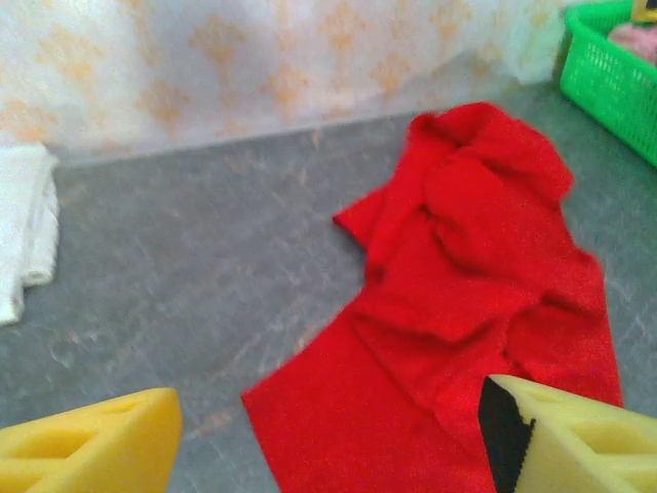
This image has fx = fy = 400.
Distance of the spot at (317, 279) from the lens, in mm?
360 mm.
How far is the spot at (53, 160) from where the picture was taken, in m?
0.435 m.
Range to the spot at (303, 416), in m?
0.281 m.
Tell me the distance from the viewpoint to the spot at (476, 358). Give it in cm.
30.0 cm.
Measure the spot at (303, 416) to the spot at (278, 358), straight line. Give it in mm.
49 mm.
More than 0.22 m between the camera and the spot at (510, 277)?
Yes.
